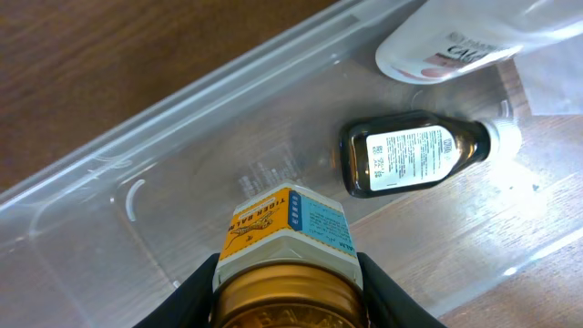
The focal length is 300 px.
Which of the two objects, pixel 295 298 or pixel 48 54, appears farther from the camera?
pixel 48 54

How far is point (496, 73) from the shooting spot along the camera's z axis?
8.49 inches

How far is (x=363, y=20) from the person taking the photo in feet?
0.672

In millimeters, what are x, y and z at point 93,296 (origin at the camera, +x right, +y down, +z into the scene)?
(-149, 98, 219)

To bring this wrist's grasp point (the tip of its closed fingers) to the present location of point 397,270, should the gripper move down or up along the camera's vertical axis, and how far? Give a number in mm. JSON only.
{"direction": "down", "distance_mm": 49}

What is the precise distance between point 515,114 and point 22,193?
0.363m

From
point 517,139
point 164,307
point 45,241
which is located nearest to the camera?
point 164,307

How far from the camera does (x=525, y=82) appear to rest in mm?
203

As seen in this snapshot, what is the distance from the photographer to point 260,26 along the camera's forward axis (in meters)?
0.201

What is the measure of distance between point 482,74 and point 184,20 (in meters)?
0.215

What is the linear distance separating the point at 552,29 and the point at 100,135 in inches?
9.88

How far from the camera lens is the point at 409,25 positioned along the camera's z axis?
15.8 cm

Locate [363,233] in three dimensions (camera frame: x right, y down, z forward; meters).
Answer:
(0.054, 0.053, 0.226)

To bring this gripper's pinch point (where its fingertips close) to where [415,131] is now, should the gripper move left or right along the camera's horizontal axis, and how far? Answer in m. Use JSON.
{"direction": "right", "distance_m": 0.076}

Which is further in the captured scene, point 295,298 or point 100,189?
point 100,189

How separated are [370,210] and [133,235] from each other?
0.578ft

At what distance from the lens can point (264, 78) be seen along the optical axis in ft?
0.676

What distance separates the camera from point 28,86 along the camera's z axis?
196mm

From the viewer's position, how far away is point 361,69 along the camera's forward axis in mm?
209

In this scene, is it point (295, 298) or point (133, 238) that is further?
point (133, 238)

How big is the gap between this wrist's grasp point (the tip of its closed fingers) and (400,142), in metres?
0.119

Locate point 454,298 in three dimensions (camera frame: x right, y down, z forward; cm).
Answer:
(13.2, 10.9, 23.9)

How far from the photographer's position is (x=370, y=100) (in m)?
0.213

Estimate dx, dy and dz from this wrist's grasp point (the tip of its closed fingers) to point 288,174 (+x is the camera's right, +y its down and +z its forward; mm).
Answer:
(-2, -27, 121)

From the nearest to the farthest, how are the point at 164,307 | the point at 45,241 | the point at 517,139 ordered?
the point at 164,307
the point at 517,139
the point at 45,241

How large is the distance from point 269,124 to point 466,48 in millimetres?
125
